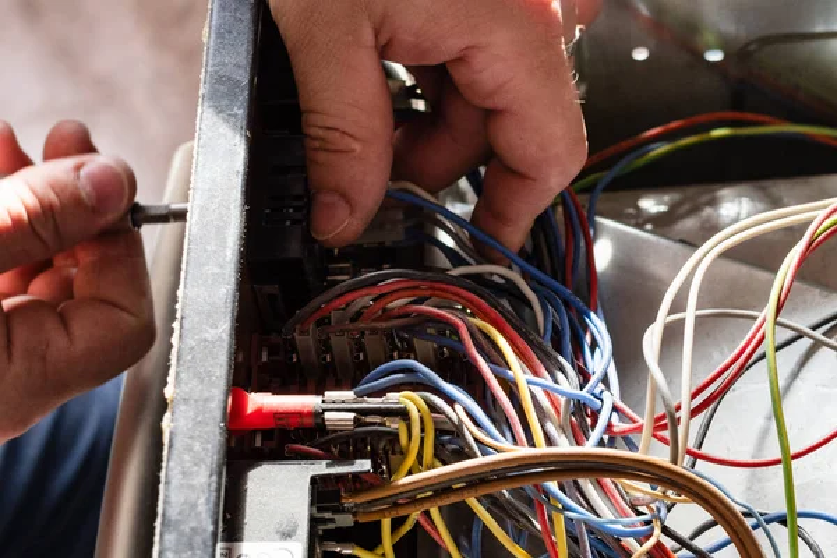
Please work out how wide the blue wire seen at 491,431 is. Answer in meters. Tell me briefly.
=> Maybe 0.003 m.
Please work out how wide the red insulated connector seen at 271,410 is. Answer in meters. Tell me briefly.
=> Maybe 0.010 m.
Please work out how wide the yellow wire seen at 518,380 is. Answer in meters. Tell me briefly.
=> Maybe 0.003 m.
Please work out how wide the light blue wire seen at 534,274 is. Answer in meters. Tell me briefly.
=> Maybe 0.003 m.
